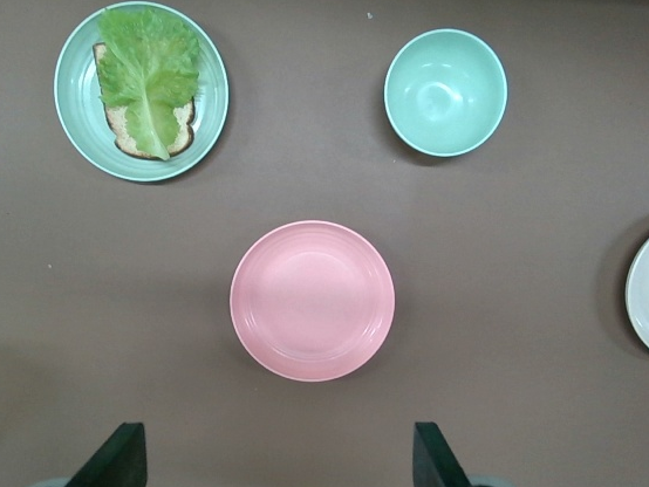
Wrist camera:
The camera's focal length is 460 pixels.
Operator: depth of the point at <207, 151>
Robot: In camera coordinates, the point at <207, 151> has a depth of 21.6 in.
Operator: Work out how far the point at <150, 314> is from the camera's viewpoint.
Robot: Relative to the camera, the point at <150, 314> sits at a depth of 22.1 in.
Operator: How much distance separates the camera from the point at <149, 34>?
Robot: The distance between the lens and the point at <149, 34> is 20.2 in.
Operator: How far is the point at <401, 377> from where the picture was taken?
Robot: The camera depth at the point at <401, 377> is 22.9 in.
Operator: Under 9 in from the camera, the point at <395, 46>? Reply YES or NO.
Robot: NO.
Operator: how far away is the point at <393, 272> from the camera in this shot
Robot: The range from the camera to the point at <393, 272> is 22.4 in.
